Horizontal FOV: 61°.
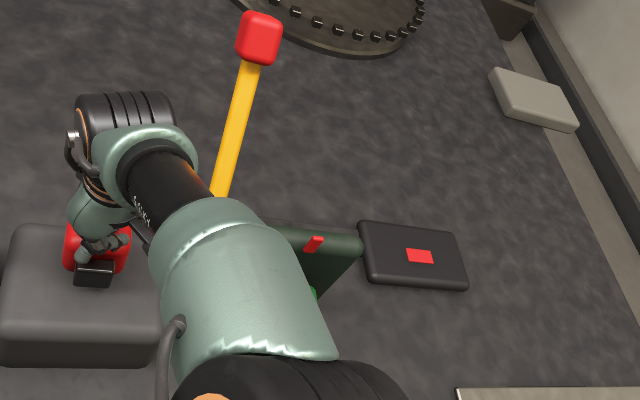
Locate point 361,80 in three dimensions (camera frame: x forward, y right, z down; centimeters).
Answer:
(140.1, 10.6, -30.6)

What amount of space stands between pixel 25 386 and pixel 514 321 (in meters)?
0.896

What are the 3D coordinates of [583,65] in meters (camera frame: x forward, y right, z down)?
(4.162, 2.004, -1.023)

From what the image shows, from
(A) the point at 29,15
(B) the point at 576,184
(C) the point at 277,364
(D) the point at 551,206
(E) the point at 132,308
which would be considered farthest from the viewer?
(B) the point at 576,184

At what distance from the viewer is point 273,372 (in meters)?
0.216

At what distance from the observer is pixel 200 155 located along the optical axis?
3.388 feet

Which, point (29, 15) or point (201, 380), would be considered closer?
point (201, 380)

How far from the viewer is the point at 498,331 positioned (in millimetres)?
1102

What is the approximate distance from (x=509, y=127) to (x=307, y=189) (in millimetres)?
774

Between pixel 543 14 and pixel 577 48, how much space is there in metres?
0.494

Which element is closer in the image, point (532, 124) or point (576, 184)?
point (532, 124)

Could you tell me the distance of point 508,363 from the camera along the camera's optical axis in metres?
1.064

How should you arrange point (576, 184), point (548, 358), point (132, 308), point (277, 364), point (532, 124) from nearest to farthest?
1. point (277, 364)
2. point (132, 308)
3. point (548, 358)
4. point (532, 124)
5. point (576, 184)

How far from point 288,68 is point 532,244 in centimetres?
72.0

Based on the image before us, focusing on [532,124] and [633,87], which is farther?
[633,87]

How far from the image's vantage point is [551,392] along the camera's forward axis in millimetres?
1053

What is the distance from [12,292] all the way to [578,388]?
1.019 meters

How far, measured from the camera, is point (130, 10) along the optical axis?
3.870 ft

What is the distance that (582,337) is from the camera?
1200mm

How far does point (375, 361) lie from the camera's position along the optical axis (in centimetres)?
93.8

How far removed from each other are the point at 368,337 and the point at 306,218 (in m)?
0.253

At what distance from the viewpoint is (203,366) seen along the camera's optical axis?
0.767 ft

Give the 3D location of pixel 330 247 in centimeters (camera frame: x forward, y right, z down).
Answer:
(72.9, 1.4, 6.3)
